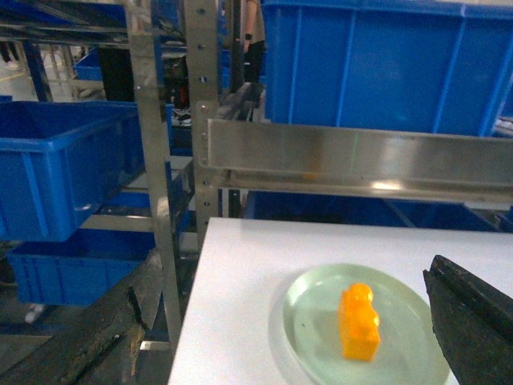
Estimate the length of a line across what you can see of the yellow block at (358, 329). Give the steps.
Physical span ≈ 7.7 cm
Endpoints: (356, 283), (361, 360)
Span in the image = √((361 − 356)² + (360 − 283)²) = 77 px
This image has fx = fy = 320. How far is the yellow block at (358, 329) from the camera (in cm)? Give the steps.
Depth = focal length × physical span ÷ span in the image = 320 × 7.7 ÷ 77 = 32.0 cm
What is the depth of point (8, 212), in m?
0.49
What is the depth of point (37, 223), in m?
0.51
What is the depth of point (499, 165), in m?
0.45
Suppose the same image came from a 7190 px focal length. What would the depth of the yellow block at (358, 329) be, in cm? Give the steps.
Depth = focal length × physical span ÷ span in the image = 7190 × 7.7 ÷ 77 = 719.0 cm
